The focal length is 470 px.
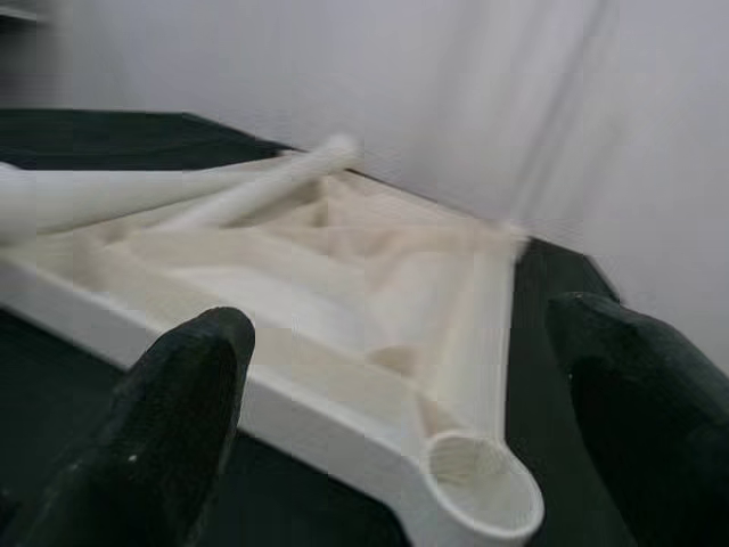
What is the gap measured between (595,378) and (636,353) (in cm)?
1.0

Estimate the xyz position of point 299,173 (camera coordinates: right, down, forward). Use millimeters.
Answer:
(-80, -114, 530)

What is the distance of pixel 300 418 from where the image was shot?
0.725 ft

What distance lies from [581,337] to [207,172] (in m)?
0.418

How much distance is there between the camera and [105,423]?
2.38 inches

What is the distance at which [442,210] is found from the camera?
2.011 ft

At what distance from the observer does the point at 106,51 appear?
0.891m

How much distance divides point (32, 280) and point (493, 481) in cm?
26.9

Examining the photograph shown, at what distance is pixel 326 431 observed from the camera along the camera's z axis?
0.218 m

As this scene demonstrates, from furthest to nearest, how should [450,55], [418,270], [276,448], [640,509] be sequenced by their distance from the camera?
[450,55] > [418,270] > [276,448] > [640,509]

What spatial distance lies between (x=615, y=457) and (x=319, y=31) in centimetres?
86.2

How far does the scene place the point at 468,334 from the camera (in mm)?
319

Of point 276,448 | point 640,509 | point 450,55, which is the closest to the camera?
point 640,509

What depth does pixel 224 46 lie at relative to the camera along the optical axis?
83.5 cm

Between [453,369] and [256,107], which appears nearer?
[453,369]

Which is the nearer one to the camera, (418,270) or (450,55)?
(418,270)

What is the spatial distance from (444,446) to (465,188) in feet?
2.200

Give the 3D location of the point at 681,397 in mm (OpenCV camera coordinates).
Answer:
(43, 17, 63)

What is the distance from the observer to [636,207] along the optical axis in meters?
0.758

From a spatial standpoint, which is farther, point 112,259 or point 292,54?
point 292,54

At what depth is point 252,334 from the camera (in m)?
0.102

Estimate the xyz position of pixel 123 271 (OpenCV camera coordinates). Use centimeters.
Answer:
(-14.6, -0.1, 27.4)

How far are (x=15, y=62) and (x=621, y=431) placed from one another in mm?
1270
